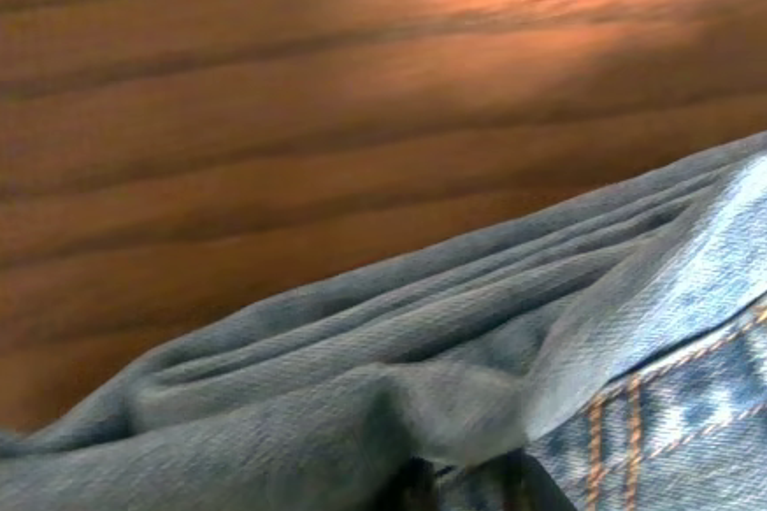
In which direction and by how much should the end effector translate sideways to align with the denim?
right by 48 millimetres
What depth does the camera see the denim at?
102 millimetres
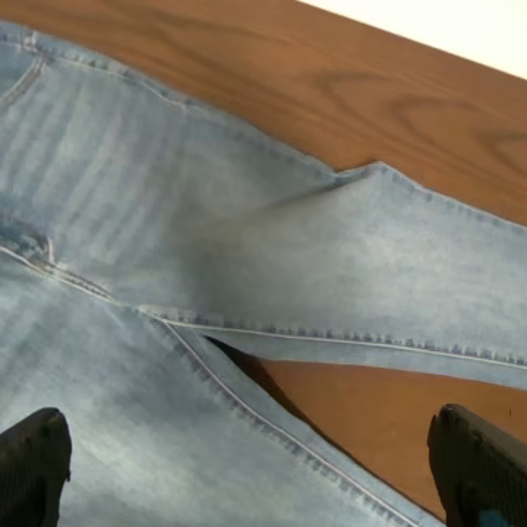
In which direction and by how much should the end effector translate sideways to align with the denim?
left by 182 millimetres
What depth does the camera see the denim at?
423 millimetres
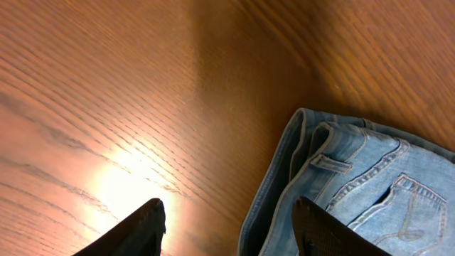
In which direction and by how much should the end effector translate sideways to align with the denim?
right by 157 millimetres
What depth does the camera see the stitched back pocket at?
291 millimetres
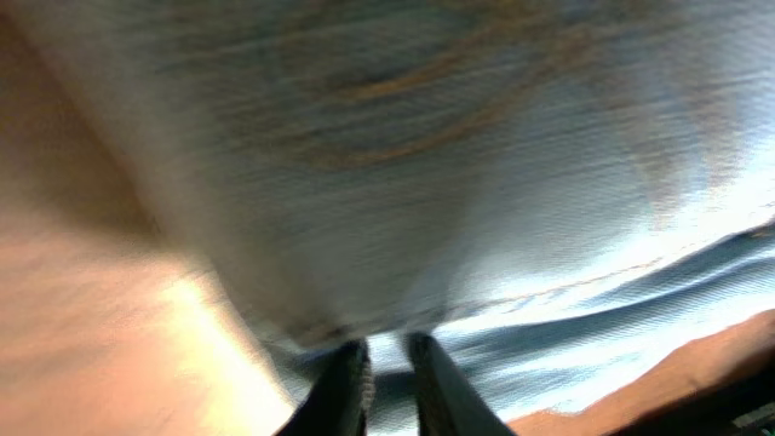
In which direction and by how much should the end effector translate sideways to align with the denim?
right by 28 millimetres
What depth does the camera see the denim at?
99 millimetres
